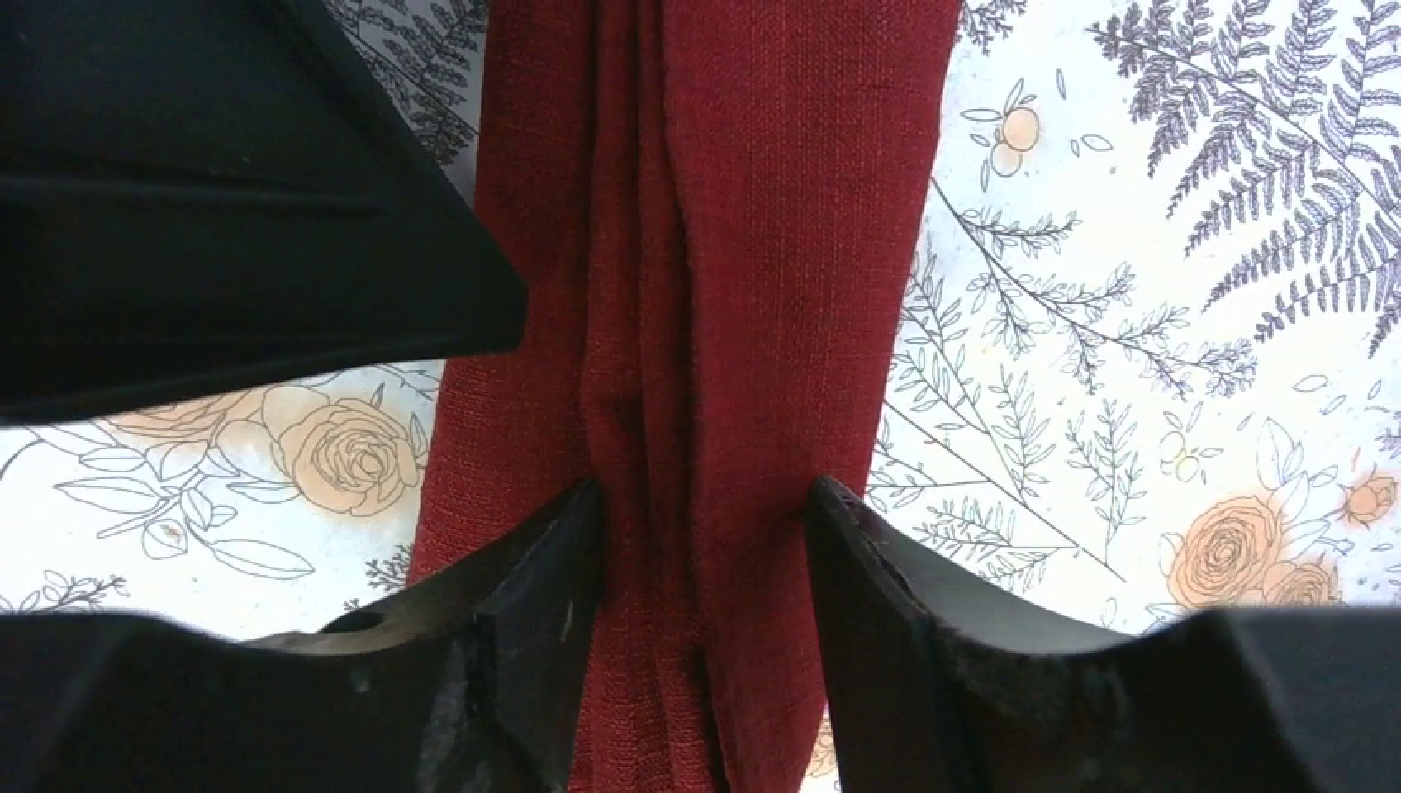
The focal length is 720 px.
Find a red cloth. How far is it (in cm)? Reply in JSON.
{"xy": [712, 131], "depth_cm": 13.2}
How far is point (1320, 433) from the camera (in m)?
0.218
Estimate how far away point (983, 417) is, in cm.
18.9
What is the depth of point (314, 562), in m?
0.159
